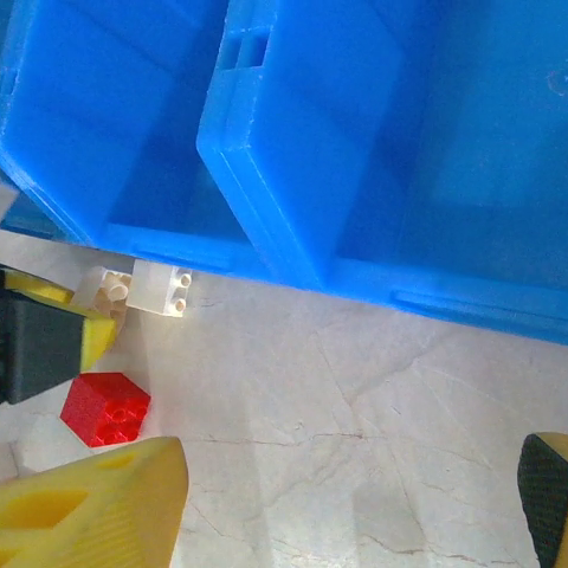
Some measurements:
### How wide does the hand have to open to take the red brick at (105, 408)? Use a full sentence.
For the red brick at (105, 408), the width is 4.9 cm.

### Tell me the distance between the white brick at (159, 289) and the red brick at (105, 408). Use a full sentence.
As the crow flies, the white brick at (159, 289) to the red brick at (105, 408) is 7.7 cm.

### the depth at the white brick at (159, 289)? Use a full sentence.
From where the picture was taken, the white brick at (159, 289) is about 29.0 cm away.

